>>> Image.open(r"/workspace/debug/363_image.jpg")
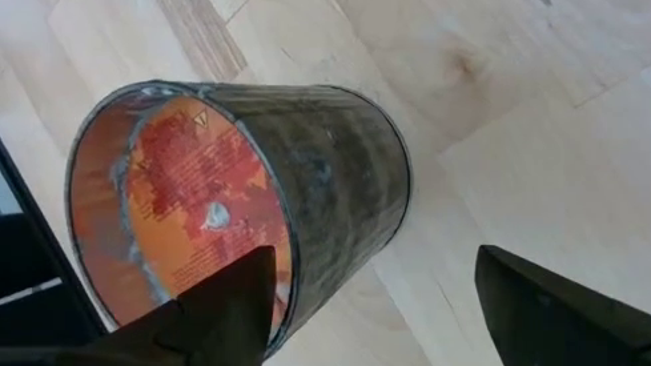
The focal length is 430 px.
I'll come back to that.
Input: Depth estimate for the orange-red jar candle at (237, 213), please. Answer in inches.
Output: Maybe 4.7 in.
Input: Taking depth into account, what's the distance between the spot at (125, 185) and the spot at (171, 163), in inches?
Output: Around 0.7 in, point to point.
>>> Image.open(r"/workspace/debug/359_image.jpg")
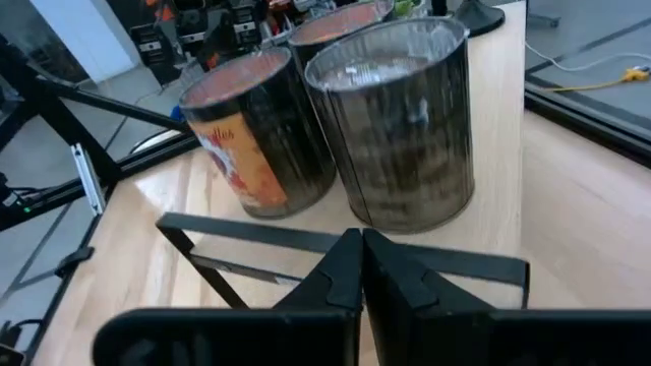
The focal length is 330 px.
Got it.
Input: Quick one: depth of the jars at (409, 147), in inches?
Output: The camera is 5.8 in from the jars at (409, 147).
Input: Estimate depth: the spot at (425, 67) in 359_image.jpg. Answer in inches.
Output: 5.0 in.
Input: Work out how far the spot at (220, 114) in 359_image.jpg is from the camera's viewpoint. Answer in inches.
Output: The spot at (220, 114) in 359_image.jpg sits about 6.9 in away.
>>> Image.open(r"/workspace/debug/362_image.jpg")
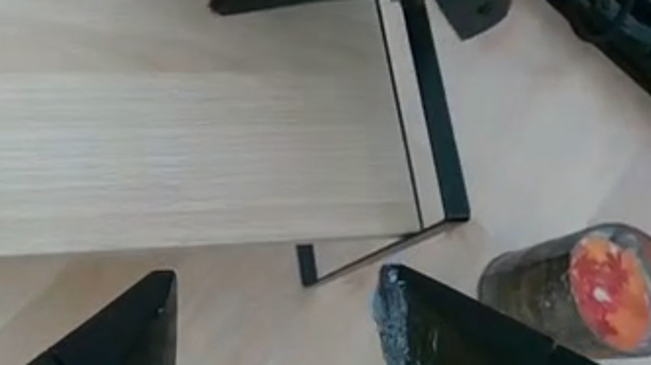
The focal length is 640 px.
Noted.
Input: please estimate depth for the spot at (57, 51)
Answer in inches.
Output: That's 10.1 in.
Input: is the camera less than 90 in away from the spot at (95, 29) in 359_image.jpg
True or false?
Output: false
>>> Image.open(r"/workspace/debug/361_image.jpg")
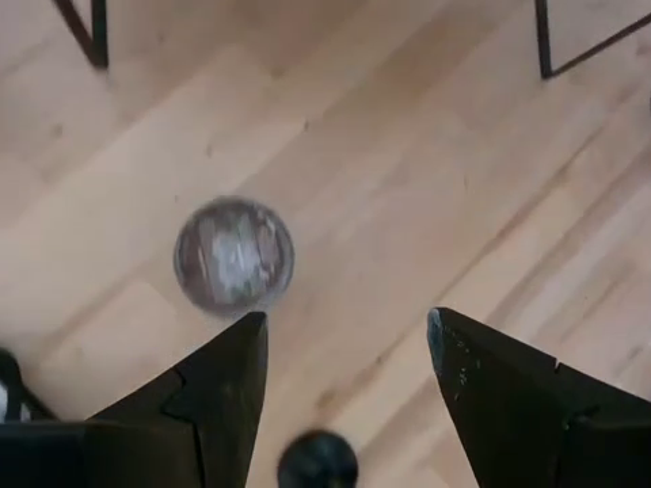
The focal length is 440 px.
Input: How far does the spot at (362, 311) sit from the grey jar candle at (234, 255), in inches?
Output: Close to 5.8 in.
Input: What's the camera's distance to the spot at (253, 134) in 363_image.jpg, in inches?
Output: About 3.8 in from the camera.
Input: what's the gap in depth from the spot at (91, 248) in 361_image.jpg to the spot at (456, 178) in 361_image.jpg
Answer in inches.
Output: About 2.9 in.
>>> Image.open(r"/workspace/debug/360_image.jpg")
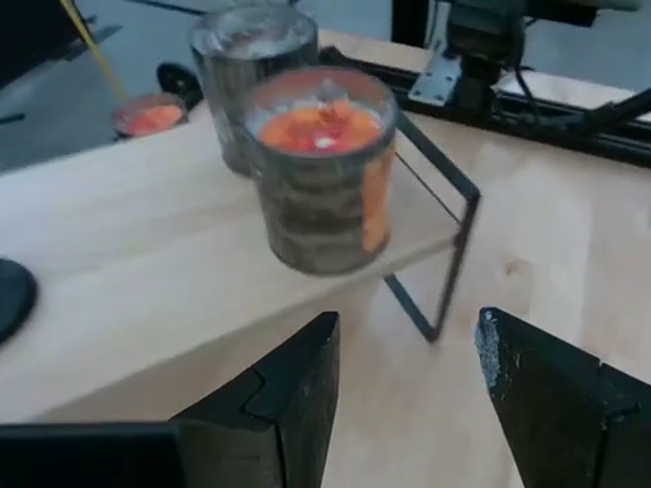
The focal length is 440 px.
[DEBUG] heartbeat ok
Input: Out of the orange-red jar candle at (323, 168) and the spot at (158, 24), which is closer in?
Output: The orange-red jar candle at (323, 168) is closer to the camera.
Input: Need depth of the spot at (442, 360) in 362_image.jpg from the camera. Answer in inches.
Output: Approximately 3.3 in.
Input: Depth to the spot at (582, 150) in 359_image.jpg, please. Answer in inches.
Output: The camera is 14.8 in from the spot at (582, 150) in 359_image.jpg.
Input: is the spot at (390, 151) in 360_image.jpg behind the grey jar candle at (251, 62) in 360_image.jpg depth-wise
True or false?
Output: false
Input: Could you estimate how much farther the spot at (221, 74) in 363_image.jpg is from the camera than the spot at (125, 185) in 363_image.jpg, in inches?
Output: Estimated 2.8 in.
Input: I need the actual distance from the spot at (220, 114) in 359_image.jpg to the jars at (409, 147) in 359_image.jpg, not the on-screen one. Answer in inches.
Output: Around 3.9 in, point to point.
